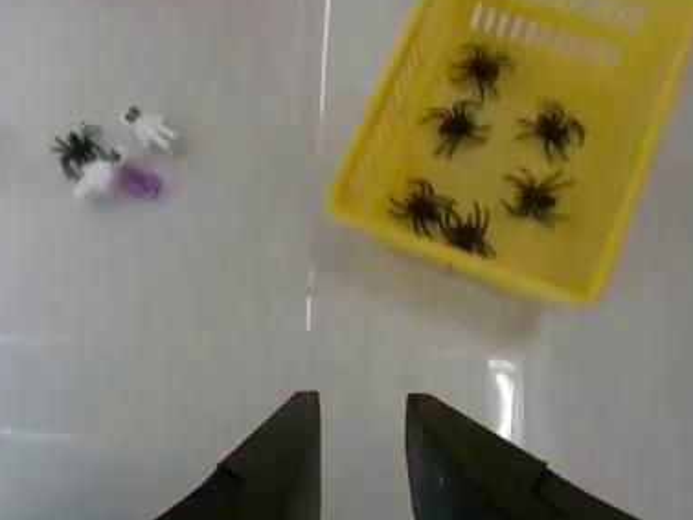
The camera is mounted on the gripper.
Query: Horizontally in the image, is the yellow basket seen at (592, 33) on the left or the right of the white skeleton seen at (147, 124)?
Result: Right.
Query: Should the gripper translate right or left in the image frame to increase separation from the black spider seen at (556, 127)?
Result: Left.
Query: Hey, if I nudge the gripper 100 mm forward, are the fingertips going to end up past the yellow basket seen at (592, 33)?
Result: No.
Query: If the gripper moves 390 mm straight forward, do its fingertips overshoot the position level with the white skeleton?
Result: Yes.
Query: Picture-wise, does getting the black spider to the yellow basket seen at (592, 33) require moving it down or up?
Result: Up.
Query: On the screen, to get to the white skeleton, which vertical direction does the yellow basket seen at (592, 33) need to take?
Result: Down.
